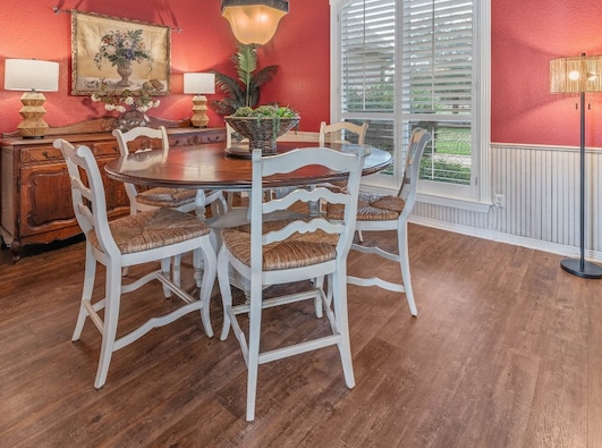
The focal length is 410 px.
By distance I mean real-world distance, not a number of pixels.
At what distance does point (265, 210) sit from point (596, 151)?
8.90 feet

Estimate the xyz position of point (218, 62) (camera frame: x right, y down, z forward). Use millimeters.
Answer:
(-1030, -2009, 5047)

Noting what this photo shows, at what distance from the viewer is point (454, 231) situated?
3.77 metres

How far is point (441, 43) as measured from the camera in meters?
3.53

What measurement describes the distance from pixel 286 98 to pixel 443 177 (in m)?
2.27

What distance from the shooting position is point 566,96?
9.88 ft

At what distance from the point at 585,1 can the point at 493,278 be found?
6.80 ft

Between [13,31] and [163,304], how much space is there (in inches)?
105

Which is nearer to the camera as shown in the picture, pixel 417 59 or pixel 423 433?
pixel 423 433

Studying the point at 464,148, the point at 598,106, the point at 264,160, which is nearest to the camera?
the point at 264,160

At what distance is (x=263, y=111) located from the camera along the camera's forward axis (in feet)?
7.16

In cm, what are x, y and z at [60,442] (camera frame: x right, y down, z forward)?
(-80, 73, 141)

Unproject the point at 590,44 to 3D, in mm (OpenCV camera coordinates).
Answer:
(2055, -1275, 2849)

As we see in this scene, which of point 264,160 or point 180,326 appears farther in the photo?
point 180,326

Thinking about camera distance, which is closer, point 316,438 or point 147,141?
point 316,438

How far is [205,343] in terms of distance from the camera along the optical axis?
2014mm

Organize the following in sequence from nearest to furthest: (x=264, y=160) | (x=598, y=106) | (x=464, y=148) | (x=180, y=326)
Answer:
1. (x=264, y=160)
2. (x=180, y=326)
3. (x=598, y=106)
4. (x=464, y=148)

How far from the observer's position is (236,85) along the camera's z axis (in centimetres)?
506

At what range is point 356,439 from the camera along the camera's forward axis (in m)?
1.41

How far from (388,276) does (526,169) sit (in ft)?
5.06

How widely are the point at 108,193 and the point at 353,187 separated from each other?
8.89ft

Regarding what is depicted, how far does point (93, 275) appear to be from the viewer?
6.45 feet

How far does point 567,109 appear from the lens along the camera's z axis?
3.03m
